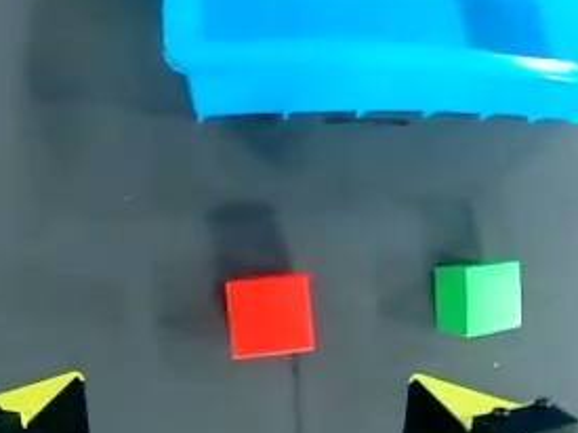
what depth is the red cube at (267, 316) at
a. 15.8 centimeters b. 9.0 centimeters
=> a. 15.8 centimeters
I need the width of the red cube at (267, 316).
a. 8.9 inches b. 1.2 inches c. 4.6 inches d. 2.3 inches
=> b. 1.2 inches
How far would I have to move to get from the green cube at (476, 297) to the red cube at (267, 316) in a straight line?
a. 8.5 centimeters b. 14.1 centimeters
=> a. 8.5 centimeters
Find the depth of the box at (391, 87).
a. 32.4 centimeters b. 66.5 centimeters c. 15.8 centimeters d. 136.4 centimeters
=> c. 15.8 centimeters
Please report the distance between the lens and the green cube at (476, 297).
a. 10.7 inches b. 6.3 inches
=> b. 6.3 inches
